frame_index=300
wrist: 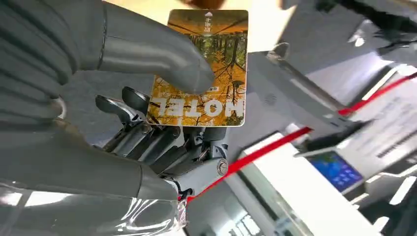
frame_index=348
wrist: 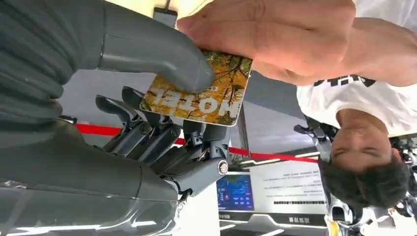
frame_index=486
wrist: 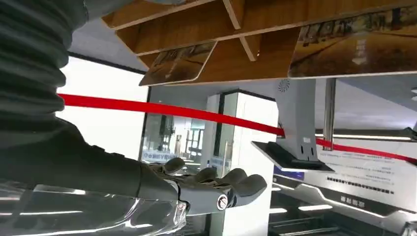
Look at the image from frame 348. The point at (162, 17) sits 1.6 ft from the camera.
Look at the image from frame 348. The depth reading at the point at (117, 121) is 11.6 ft.
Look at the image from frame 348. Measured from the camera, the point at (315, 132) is 5.3 ft away.
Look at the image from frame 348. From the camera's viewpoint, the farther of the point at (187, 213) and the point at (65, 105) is the point at (187, 213).
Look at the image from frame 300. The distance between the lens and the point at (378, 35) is 5.1 ft.
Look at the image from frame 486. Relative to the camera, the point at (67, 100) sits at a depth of 3.0 ft.
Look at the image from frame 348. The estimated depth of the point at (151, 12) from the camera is 1.6 ft.
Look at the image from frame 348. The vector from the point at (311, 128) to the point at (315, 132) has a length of 0.2 ft.
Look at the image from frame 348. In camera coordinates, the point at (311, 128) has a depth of 5.4 ft.
